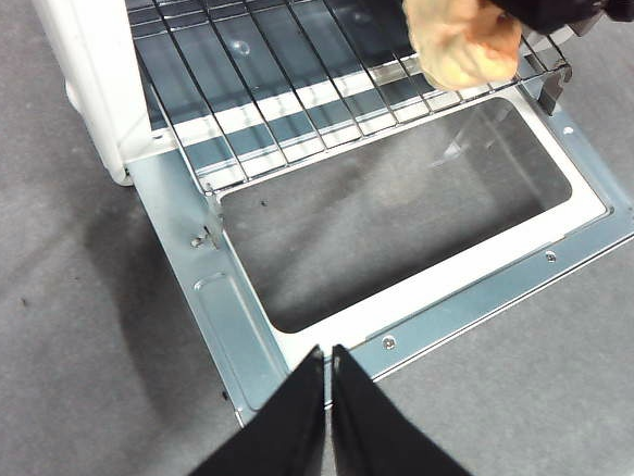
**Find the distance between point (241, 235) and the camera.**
31.6 cm

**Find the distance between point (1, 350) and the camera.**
26.5 cm

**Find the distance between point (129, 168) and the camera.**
27.3 cm

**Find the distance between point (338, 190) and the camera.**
34.1 cm

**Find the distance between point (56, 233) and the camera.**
29.5 cm

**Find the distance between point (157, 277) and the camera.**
29.5 cm

